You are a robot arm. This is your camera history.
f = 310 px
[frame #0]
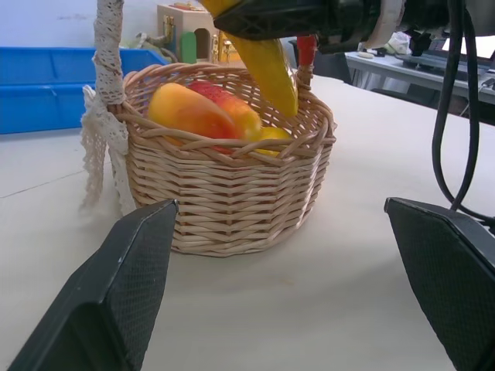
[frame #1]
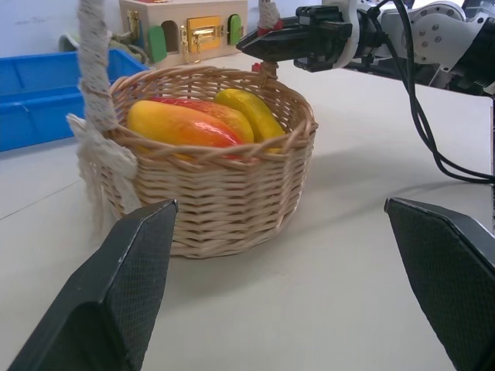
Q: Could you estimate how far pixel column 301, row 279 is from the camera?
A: 23.7 centimeters
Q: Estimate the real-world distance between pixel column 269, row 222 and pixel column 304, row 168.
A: 5.2 centimeters
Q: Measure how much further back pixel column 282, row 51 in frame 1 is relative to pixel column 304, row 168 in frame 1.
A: 4.5 centimeters
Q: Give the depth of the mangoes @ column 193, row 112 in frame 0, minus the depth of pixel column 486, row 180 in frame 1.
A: -13.1 centimeters
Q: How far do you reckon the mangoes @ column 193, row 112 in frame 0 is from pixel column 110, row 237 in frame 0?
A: 17.5 centimeters
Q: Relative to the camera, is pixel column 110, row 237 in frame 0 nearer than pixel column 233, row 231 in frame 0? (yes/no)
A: Yes
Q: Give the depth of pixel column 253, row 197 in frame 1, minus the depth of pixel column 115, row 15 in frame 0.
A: 6.5 centimeters
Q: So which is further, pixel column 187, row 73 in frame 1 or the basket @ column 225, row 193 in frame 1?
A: Pixel column 187, row 73 in frame 1
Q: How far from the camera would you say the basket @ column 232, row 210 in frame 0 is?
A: 21.3 centimeters
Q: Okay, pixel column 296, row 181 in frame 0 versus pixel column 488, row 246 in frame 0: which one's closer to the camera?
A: Pixel column 488, row 246 in frame 0
